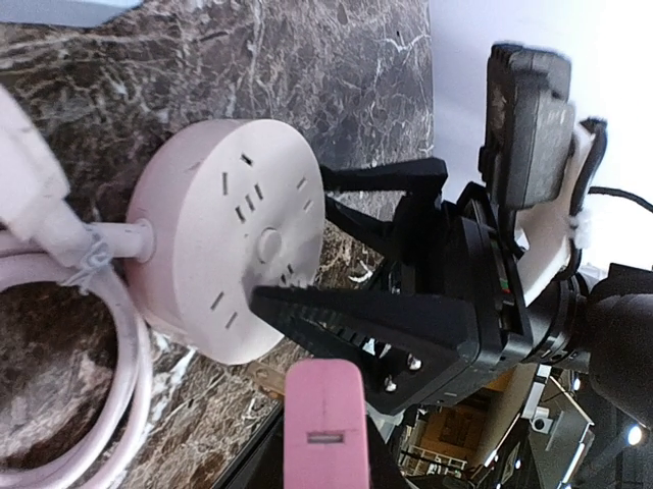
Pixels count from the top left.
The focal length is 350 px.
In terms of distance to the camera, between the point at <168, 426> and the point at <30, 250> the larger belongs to the point at <168, 426>.
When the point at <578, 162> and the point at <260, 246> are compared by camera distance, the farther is the point at <260, 246>.
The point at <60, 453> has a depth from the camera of 3.6 in.
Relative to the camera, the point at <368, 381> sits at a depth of 5.3 in.
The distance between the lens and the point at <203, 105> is 5.2 in.
